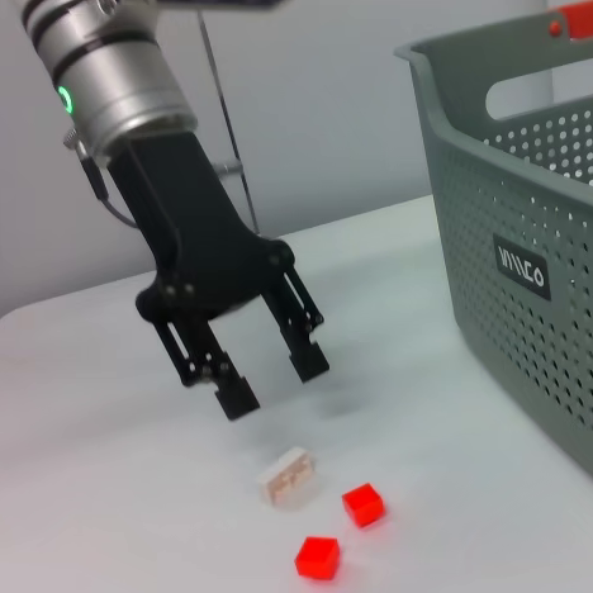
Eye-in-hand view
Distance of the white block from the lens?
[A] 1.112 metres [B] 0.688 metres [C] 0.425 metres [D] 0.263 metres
C
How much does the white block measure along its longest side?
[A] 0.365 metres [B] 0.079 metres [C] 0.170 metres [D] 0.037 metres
D
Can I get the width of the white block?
0.020 metres.
